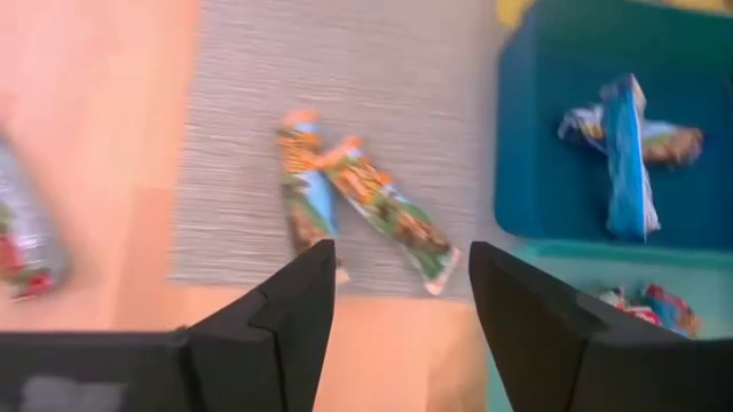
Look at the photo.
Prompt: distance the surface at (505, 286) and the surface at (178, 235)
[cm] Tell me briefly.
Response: The distance separating the surface at (505, 286) and the surface at (178, 235) is roughly 25.8 cm.

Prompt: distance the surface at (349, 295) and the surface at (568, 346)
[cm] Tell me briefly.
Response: The distance separating the surface at (349, 295) and the surface at (568, 346) is roughly 23.7 cm.

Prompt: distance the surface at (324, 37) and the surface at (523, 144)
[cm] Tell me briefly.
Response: The distance separating the surface at (324, 37) and the surface at (523, 144) is roughly 18.1 cm.

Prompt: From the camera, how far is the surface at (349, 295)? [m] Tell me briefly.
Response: Seen from the camera, the surface at (349, 295) lies at a depth of 0.289 m.

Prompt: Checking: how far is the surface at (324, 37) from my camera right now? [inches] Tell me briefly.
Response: Measured from the camera, the surface at (324, 37) is 12.2 in away.

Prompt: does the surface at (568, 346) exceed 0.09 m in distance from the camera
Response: No

